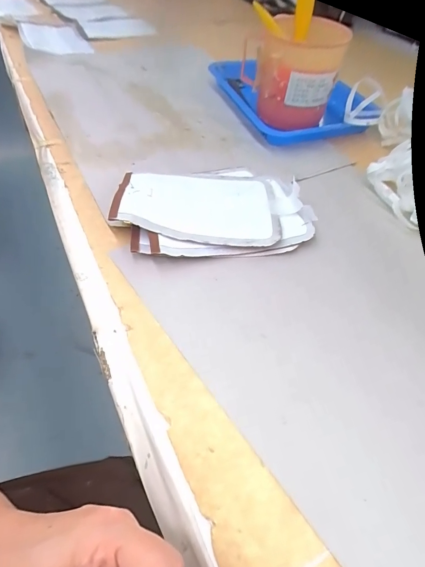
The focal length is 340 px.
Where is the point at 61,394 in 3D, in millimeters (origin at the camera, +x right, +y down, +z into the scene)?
(-781, 576, 1758)

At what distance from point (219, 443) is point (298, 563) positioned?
84mm

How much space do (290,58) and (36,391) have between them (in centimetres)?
179.5

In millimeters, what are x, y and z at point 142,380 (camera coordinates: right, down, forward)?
(-57, 80, 279)

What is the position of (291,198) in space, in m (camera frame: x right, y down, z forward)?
(0.095, -0.103, 0.409)

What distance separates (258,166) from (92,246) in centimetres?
31.5

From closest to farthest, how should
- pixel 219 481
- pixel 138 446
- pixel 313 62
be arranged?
pixel 219 481 < pixel 138 446 < pixel 313 62

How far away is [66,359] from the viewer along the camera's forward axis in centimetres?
174.9

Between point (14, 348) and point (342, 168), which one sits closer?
point (342, 168)

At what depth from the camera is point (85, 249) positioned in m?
0.354

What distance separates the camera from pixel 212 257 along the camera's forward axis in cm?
35.7

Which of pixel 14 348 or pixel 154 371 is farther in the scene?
pixel 14 348

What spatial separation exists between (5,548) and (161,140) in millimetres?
490

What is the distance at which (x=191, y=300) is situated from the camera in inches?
13.07

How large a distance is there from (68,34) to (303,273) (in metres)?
0.792

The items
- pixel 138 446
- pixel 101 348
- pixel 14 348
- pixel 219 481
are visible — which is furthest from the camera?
pixel 14 348

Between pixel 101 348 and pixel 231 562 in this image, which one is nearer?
pixel 231 562

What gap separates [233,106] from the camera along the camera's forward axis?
0.578 m

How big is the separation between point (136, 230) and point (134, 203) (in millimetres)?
55

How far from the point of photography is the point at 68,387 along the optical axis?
5.773 feet

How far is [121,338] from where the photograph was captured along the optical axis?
0.999 ft

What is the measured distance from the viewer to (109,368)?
29.1 cm

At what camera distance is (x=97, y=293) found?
0.327 meters
